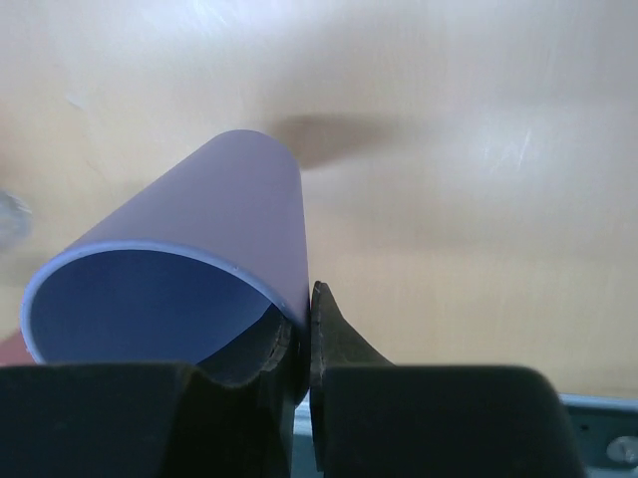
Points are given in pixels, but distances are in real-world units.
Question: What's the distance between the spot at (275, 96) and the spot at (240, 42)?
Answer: approximately 1.4 inches

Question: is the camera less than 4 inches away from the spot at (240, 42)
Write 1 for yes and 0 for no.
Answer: 0

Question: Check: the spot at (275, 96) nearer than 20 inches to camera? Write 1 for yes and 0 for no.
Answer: 1

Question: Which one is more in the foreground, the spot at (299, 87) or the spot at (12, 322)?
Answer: the spot at (299, 87)

